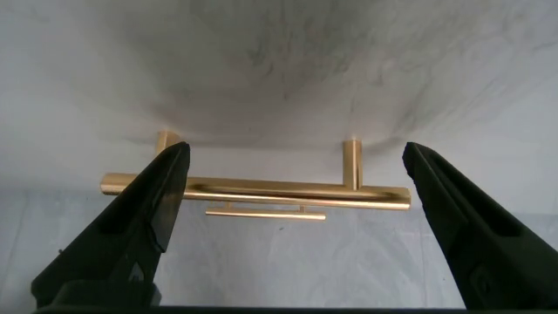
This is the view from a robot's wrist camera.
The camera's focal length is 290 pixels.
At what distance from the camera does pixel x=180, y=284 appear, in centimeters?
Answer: 52 cm
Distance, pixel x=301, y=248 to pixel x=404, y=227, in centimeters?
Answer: 21 cm
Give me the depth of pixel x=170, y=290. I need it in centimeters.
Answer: 52 cm
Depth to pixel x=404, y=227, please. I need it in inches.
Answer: 22 in
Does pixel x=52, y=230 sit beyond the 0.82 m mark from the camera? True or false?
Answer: false
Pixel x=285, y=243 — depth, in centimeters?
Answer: 54 cm
